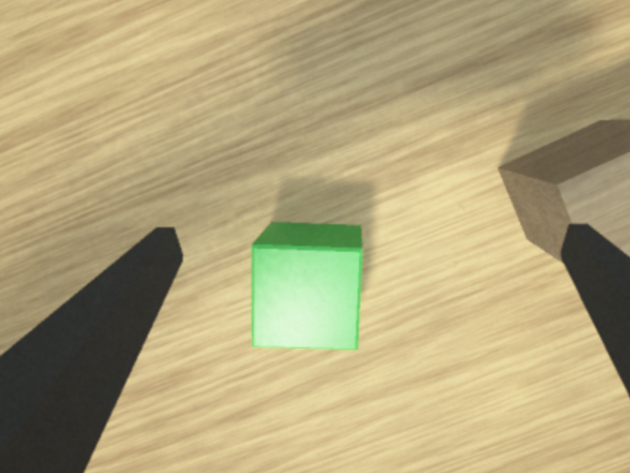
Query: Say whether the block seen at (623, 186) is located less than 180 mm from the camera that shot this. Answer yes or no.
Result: yes
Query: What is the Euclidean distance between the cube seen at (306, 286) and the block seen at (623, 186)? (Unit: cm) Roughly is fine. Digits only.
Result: 12
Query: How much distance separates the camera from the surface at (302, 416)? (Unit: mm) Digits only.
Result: 244
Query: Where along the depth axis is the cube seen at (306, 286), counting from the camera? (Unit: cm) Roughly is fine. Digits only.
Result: 18
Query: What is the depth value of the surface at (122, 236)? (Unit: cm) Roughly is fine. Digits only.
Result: 23
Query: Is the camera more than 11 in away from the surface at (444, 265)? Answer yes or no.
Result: no
